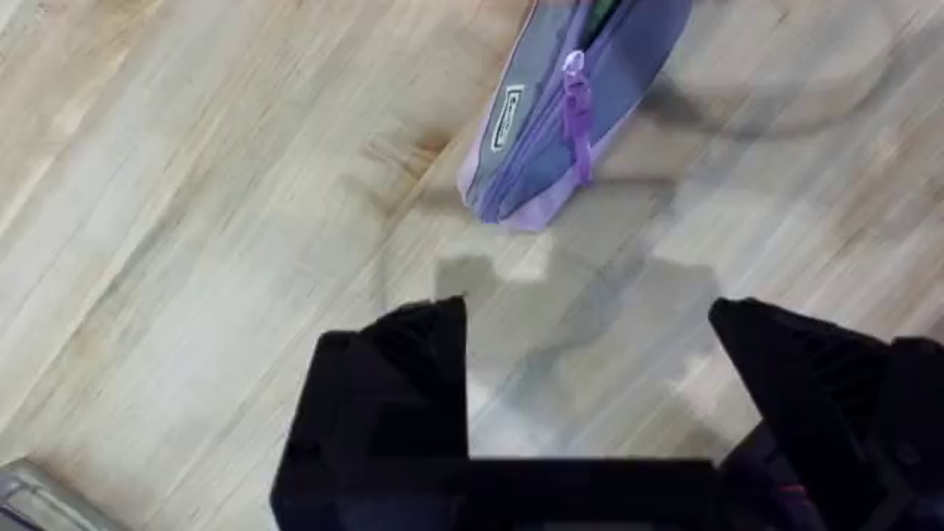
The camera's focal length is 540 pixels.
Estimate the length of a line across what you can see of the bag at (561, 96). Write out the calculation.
Physical size: about 7.6 cm
Edge pixels: (506, 65), (619, 129)
Size in pixels = sqrt((619 - 506)^2 + (129 - 65)^2) = 130 px
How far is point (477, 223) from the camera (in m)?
0.380
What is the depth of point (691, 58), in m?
0.357
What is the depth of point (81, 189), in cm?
40.9
